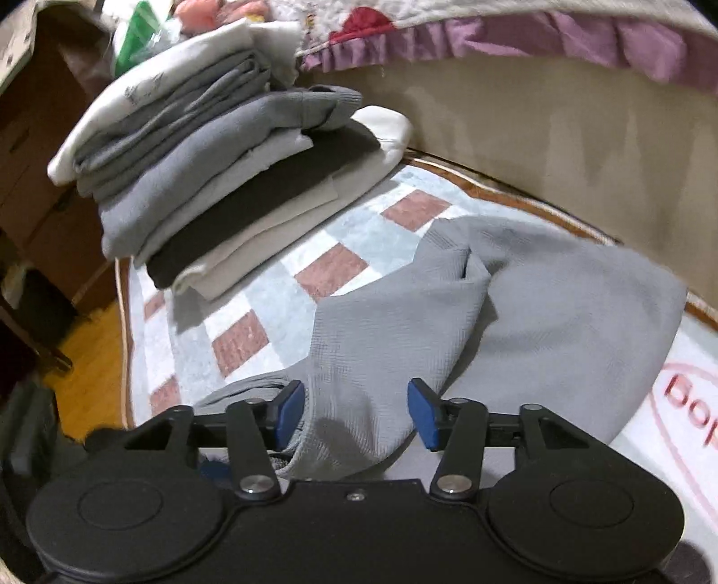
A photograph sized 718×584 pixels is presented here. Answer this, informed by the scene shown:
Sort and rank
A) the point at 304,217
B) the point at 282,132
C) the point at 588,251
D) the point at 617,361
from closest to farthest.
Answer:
the point at 617,361
the point at 588,251
the point at 282,132
the point at 304,217

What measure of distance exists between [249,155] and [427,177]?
239 millimetres

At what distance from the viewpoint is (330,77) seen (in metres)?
0.53

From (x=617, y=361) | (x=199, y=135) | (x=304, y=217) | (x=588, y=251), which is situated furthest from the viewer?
(x=304, y=217)

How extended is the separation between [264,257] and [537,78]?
0.39 m

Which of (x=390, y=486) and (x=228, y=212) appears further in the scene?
(x=228, y=212)

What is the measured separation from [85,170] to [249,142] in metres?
0.20

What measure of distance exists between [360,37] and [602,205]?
381mm

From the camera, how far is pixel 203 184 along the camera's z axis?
1.085 ft

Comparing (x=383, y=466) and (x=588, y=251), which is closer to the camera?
(x=383, y=466)

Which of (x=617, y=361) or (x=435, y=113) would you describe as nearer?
(x=617, y=361)

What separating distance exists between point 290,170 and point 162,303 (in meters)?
0.32

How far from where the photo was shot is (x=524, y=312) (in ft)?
0.72

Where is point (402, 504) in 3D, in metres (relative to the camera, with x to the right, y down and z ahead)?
(0.009, 0.035, 0.053)

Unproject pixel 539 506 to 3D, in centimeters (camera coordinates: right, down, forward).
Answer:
(3.3, 3.6, 4.6)

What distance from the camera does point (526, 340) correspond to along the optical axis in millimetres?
209

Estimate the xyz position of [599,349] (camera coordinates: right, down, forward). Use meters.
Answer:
(0.168, 0.028, 0.182)

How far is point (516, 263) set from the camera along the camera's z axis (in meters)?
0.24

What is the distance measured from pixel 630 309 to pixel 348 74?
21.77 inches

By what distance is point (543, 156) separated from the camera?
0.28 m

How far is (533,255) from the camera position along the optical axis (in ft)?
0.79

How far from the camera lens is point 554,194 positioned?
11.79 inches

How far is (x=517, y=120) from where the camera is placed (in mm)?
279
